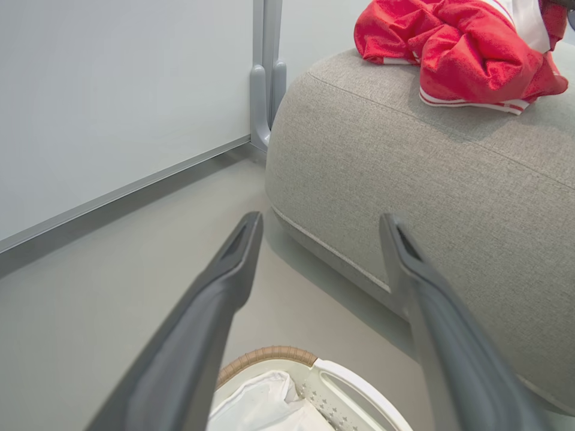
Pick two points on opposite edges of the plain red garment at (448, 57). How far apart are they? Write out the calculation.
Actual size ≈ 19.0 cm
Opposite edges: (363, 57), (550, 57)
Apparent size = 550 − 363 = 187 px
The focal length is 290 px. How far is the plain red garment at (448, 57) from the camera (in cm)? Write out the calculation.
Depth = focal length × actual size / apparent size = 290 × 19.0 / 187 = 29.5 cm
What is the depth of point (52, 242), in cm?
48.8
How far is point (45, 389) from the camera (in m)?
0.335
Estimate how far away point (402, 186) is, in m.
0.313
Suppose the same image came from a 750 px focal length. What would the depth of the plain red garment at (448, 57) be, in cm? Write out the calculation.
Depth = focal length × actual size / apparent size = 750 × 19.0 / 187 = 76.2 cm
